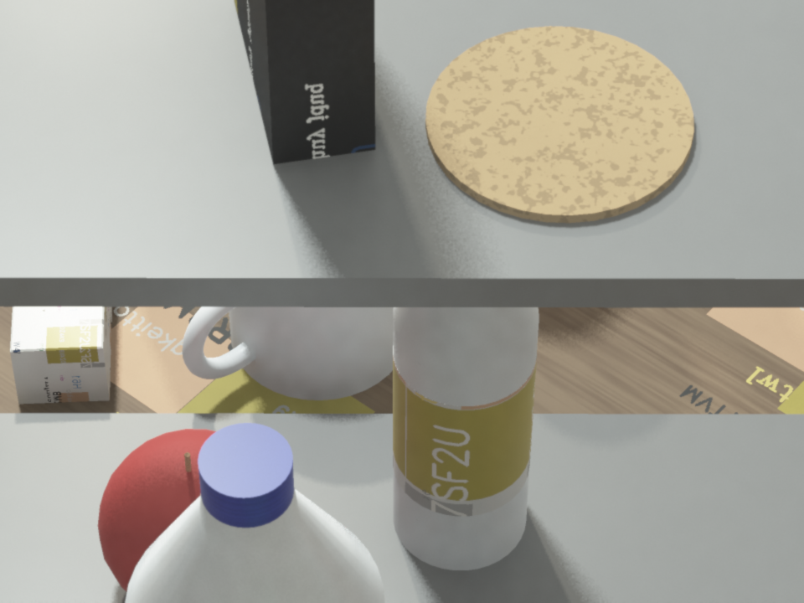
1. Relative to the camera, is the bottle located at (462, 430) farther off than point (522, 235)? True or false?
true
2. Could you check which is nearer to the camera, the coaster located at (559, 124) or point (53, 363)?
the coaster located at (559, 124)
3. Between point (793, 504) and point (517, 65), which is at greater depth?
point (793, 504)
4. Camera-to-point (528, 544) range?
118.2 centimetres
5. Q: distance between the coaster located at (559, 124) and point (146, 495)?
26.6 centimetres
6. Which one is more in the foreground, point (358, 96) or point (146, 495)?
point (358, 96)
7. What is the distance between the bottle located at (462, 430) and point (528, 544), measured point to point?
10.5 centimetres
